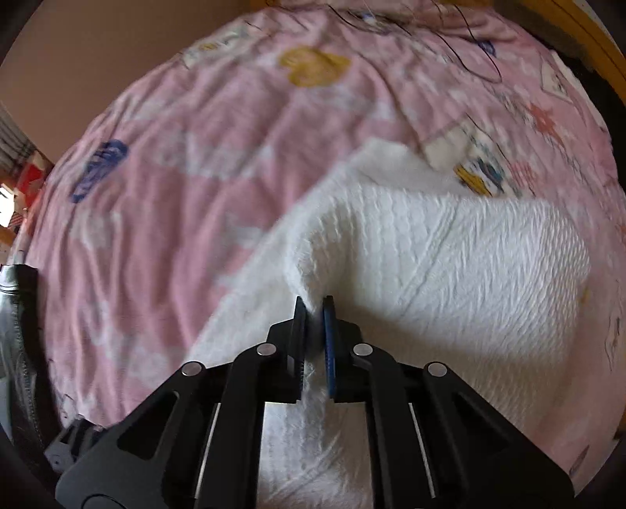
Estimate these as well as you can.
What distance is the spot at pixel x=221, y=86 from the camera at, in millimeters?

Around 285 mm.

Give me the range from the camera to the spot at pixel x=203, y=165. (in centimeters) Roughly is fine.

About 23 cm from the camera.

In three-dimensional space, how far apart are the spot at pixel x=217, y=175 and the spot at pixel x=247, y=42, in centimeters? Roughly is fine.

It comes to 34 cm.

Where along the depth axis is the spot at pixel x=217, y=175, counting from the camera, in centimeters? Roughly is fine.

Depth: 23 cm.

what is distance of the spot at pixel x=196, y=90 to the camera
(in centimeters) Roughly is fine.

About 28 cm.

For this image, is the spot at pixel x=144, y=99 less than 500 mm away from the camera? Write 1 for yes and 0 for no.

1

